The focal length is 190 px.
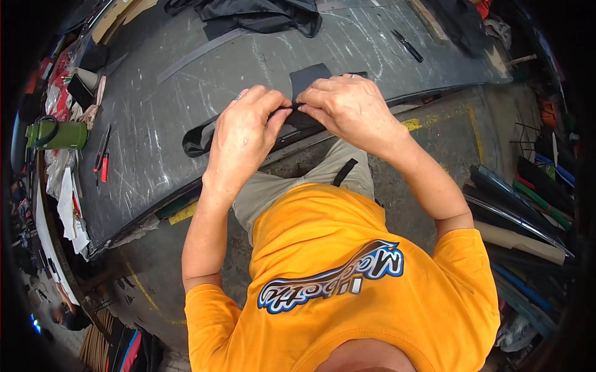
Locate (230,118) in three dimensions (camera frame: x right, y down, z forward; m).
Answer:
(-0.075, -0.083, 0.187)

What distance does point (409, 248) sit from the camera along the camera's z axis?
0.266 meters

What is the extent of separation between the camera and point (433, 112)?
1.136m

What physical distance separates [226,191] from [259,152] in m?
0.062

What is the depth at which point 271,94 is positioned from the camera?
0.651 ft

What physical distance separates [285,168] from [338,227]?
3.125ft

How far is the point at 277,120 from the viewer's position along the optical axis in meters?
0.234

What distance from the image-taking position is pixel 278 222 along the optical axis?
35.4 centimetres

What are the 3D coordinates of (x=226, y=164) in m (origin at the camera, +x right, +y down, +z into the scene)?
(-0.082, -0.035, 0.206)

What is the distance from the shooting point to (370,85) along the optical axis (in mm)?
193

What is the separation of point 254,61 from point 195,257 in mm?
375

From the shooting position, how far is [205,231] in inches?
9.77

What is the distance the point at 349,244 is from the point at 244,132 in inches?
8.85

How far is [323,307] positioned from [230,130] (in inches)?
8.87

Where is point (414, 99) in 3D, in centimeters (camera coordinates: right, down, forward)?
(73.7, -60.5, 94.0)

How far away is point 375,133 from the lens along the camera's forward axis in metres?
0.206

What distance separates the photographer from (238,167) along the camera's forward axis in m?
0.209
